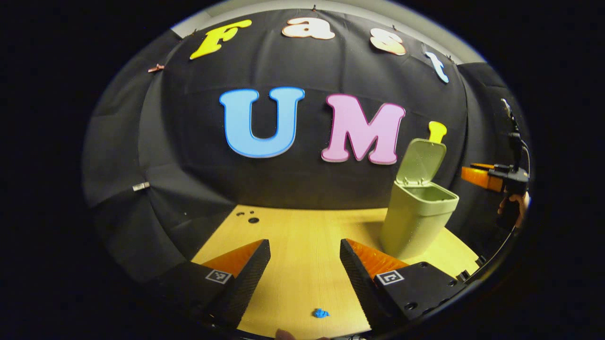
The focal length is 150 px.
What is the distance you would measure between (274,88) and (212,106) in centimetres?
25.4

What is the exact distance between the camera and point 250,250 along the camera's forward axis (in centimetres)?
11.3

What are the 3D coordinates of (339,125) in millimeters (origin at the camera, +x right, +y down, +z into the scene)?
(131, -201, 524)

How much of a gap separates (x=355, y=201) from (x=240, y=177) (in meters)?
0.550

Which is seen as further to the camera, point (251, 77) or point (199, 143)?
point (199, 143)

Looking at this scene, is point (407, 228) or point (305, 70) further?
point (305, 70)

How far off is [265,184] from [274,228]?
214 mm

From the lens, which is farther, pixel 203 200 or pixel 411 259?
pixel 203 200

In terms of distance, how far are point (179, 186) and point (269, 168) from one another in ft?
1.700

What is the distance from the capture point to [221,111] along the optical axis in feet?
1.539

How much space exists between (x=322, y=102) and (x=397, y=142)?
0.375m

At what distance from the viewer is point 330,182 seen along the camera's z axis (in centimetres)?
64.2

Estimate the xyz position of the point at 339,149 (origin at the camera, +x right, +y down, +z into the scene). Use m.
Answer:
(0.137, -0.102, 0.568)

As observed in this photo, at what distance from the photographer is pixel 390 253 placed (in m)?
0.384

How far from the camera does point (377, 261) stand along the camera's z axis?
0.087m

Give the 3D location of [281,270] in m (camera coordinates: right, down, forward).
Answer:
(-0.068, 0.336, 0.367)

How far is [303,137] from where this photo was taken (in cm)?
54.4

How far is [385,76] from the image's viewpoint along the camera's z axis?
1.424ft

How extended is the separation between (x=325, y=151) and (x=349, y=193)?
0.860ft

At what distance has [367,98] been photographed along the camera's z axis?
1.570 ft

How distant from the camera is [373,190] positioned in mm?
671

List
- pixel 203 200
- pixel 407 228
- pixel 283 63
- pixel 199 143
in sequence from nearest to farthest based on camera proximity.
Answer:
pixel 407 228 < pixel 283 63 < pixel 199 143 < pixel 203 200

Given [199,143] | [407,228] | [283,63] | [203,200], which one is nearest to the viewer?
[407,228]
